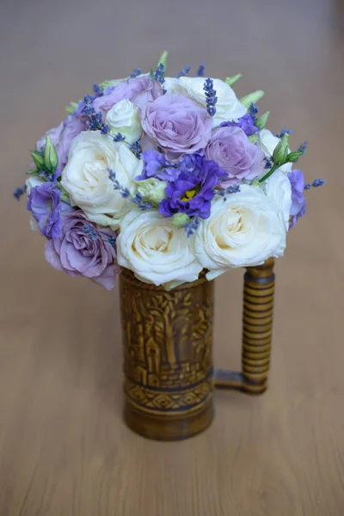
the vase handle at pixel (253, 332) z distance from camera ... 96.9 centimeters
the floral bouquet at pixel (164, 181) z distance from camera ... 81.4 centimeters
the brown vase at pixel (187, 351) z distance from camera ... 93.5 centimeters
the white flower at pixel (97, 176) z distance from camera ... 83.0 centimeters
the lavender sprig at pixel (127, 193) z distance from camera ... 81.3 centimeters
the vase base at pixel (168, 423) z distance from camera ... 96.7 centimeters
